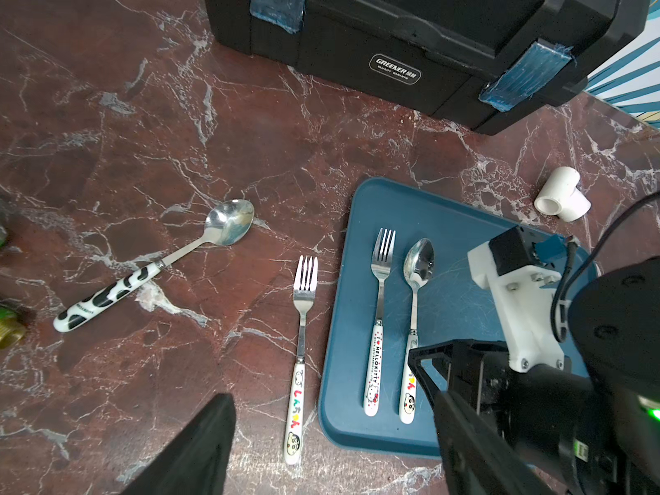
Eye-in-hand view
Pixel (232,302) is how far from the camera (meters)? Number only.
0.273
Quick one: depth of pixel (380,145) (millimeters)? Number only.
349
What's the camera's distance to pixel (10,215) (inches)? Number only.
9.4
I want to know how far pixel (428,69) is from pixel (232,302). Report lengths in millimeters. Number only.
307
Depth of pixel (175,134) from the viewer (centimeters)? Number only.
28.5
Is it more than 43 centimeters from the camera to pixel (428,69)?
no
